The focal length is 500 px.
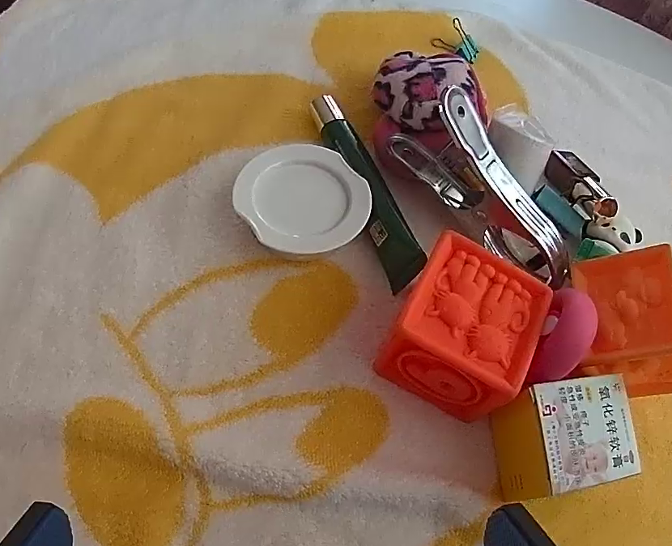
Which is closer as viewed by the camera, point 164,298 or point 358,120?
point 164,298

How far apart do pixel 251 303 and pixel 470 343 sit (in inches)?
4.10

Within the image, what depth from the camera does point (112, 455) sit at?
188 millimetres

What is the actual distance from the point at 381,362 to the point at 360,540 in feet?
0.25

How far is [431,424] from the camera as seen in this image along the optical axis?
214 millimetres

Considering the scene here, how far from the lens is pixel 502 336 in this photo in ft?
0.61

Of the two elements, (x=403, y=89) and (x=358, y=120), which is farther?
(x=358, y=120)

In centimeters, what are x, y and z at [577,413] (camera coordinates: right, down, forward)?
(9.8, 5.2, 17.8)

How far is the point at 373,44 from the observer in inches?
13.31

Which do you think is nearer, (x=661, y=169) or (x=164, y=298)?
(x=164, y=298)

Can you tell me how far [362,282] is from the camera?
0.24m

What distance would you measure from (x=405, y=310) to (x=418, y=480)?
0.08 m

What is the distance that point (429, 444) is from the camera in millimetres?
209

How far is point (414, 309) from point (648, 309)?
0.11 meters

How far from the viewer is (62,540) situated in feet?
0.29

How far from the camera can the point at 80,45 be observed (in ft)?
1.04

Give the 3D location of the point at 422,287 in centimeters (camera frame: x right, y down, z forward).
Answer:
(3.3, 0.5, 18.9)

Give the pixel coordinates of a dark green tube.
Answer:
[387, 224]
